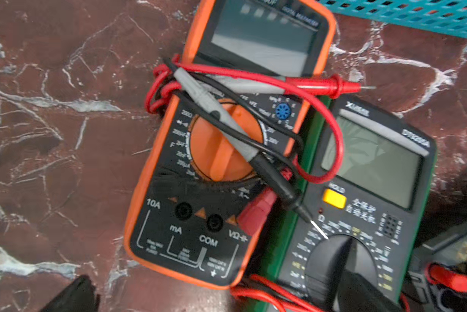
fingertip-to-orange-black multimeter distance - 12.4 cm
